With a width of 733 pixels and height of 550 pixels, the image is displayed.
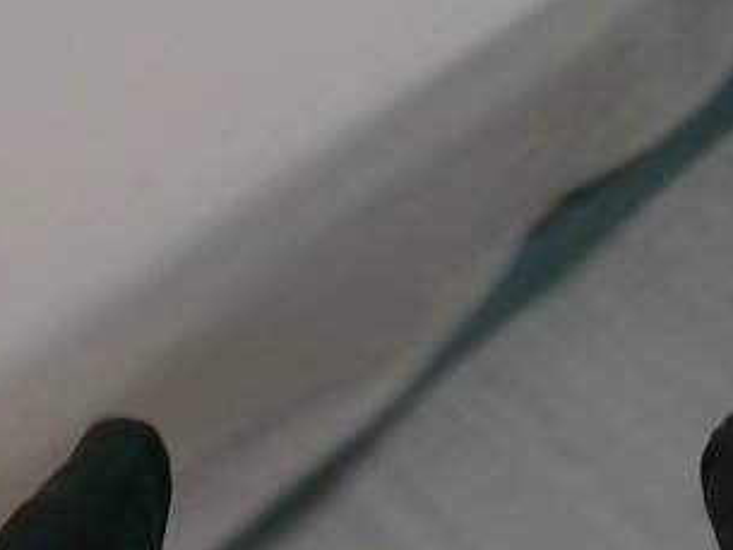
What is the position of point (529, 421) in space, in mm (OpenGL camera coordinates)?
(143, -129, -849)

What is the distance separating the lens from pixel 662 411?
2.816 feet

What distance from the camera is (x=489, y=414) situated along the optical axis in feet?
2.787

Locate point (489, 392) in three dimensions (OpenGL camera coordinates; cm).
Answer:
(10.8, -10.5, -85.9)

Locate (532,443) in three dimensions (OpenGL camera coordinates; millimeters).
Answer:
(143, -146, -839)

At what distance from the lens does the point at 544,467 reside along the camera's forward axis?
0.829 m

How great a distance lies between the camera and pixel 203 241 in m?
0.422

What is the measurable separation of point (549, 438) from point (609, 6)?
42.0cm

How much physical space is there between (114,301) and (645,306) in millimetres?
626

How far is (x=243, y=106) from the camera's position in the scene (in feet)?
1.429

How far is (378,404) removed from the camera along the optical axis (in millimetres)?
620

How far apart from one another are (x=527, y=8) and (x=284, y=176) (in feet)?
0.517

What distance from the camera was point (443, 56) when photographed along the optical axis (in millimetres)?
464

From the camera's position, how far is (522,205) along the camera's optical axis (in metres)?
0.600

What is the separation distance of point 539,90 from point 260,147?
18.0 centimetres

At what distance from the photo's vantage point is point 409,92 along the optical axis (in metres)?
0.458

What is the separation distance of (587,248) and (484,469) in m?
0.252
